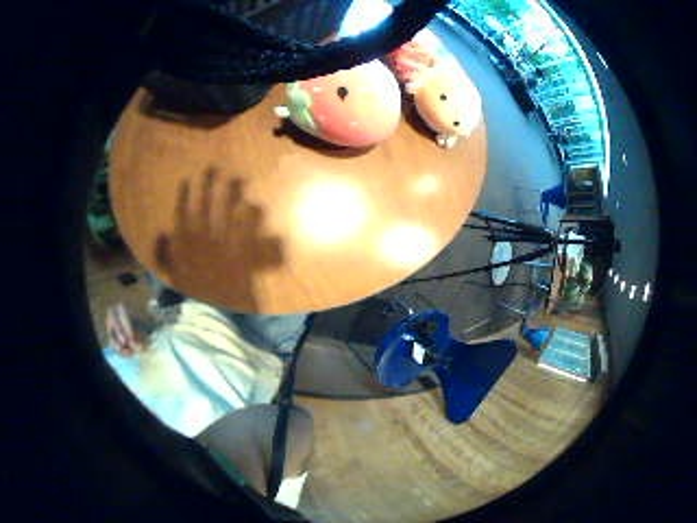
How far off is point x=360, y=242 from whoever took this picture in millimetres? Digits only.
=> 228
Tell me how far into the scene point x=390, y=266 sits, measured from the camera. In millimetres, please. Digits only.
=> 244
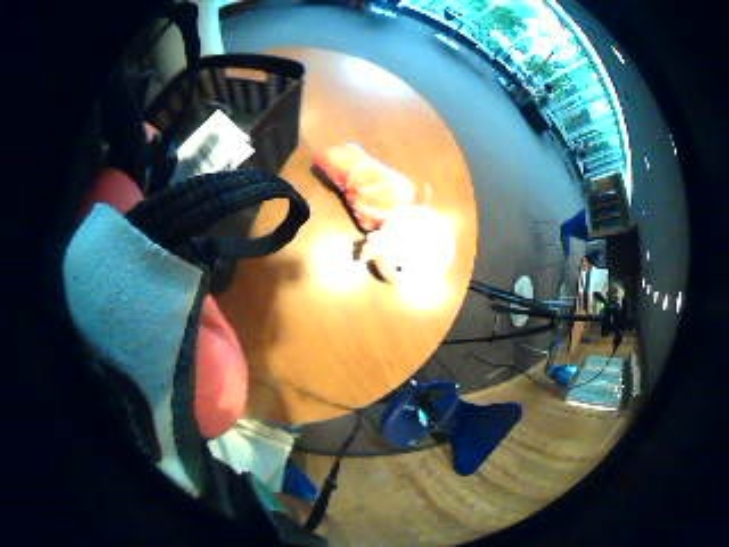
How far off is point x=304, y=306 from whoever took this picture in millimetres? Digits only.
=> 261
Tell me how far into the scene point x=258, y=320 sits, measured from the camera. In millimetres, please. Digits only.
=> 239
